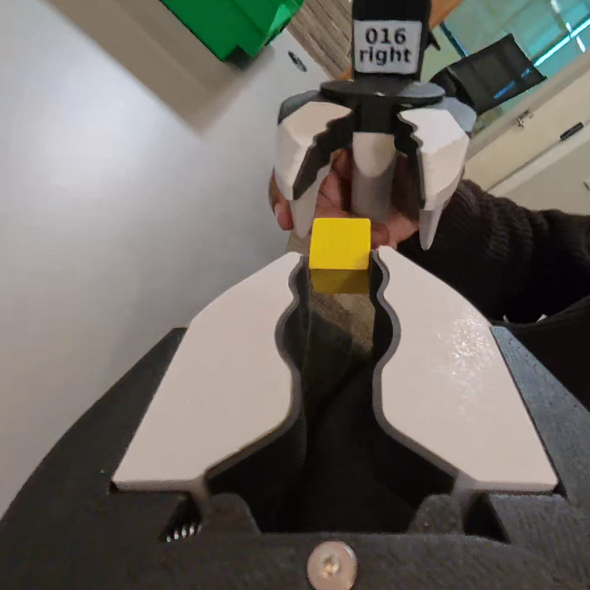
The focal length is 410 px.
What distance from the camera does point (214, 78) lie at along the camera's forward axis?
1.264 feet

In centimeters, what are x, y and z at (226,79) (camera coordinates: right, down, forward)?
(-6.0, -20.7, 39.8)

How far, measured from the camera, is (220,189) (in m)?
0.306

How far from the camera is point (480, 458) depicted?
64 millimetres

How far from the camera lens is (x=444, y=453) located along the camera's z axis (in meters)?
0.065

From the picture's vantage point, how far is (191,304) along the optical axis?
0.768ft

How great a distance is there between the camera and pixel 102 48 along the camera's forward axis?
296 millimetres

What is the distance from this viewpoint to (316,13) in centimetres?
389.6

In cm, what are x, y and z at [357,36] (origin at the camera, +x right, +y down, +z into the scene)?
(4.0, -15.5, 23.9)

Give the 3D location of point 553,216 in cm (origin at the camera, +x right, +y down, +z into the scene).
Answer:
(26.8, -8.1, 39.2)

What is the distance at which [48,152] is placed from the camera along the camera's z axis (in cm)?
22.4

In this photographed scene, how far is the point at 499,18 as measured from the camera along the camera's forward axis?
4557 millimetres
